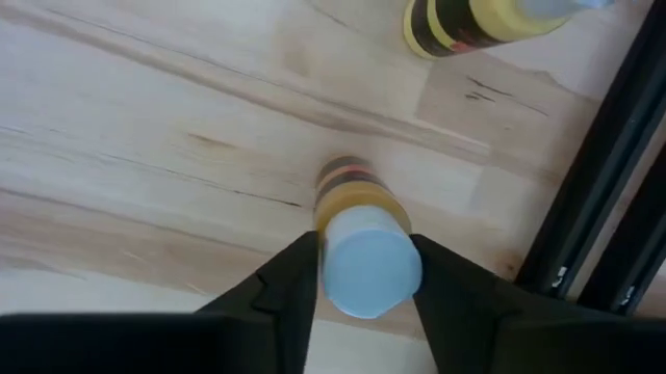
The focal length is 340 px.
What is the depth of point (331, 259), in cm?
9.1
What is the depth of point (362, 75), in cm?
17.3
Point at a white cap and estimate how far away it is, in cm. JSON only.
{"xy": [373, 268], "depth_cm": 9.1}
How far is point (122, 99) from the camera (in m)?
0.159
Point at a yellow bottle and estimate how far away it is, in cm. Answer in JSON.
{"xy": [452, 26], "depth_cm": 12.5}
